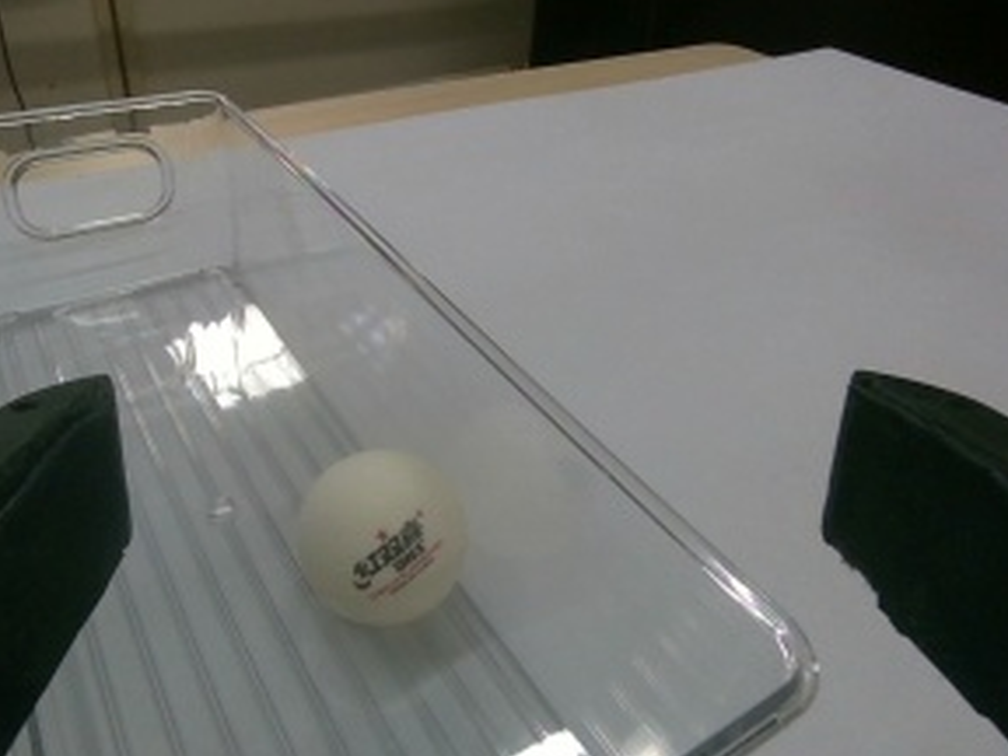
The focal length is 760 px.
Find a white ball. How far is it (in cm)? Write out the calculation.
Pixel: (379, 523)
Edge pixels: (383, 453), (383, 624)
Apparent span = 624 − 453 = 171 px
Real span ≈ 3.8 cm
Depth = focal length × real span / apparent span = 760 × 3.8 / 171 = 16.9 cm
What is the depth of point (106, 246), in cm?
29.0
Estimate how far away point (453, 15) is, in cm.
170.8
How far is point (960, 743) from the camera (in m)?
0.175
